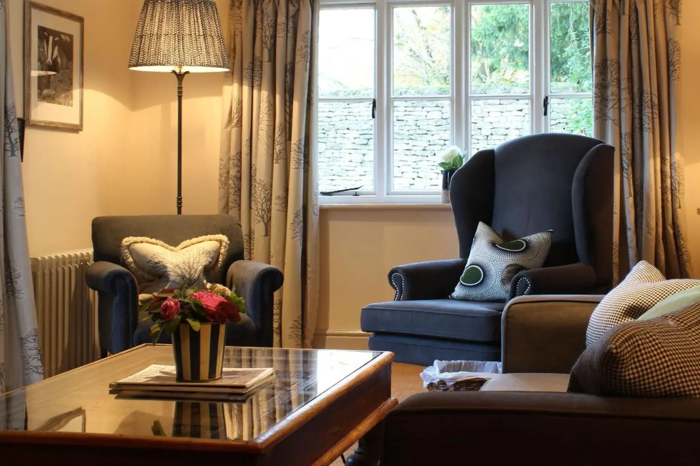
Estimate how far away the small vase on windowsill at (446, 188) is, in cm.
508.6
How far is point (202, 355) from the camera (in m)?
2.312
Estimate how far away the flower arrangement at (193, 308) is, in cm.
229.3
